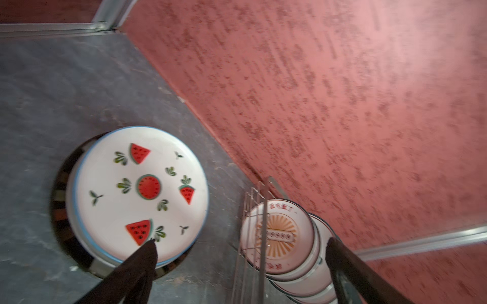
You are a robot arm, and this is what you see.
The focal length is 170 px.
To point right at the dish rack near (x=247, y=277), I need to shift 0.015 m right and 0.353 m down.
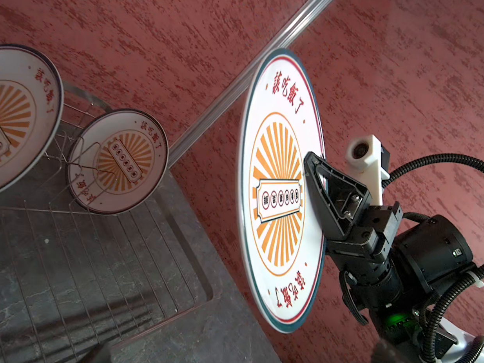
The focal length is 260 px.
To point right at the red-character plate near (x=281, y=127), I need to shift 0.030 m right and 0.048 m up.
